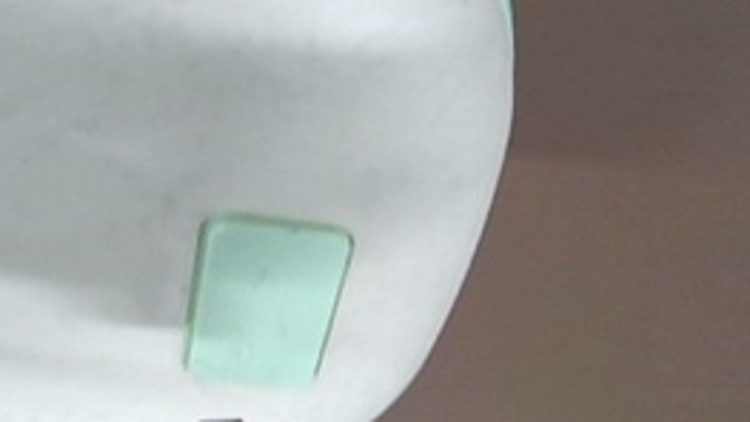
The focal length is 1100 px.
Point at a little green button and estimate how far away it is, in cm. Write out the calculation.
Position in the image: (269, 275)
Opposite edges: (192, 292), (336, 310)
Size in the image = sqrt((336 - 192)^2 + (310 - 292)^2) = 145 px
Physical size: about 2.6 cm
Distance = focal length * physical size / size in the image = 1100 * 2.6 / 145 = 19.7 cm
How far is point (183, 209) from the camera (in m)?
0.18
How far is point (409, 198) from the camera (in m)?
0.18
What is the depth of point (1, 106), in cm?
16.7
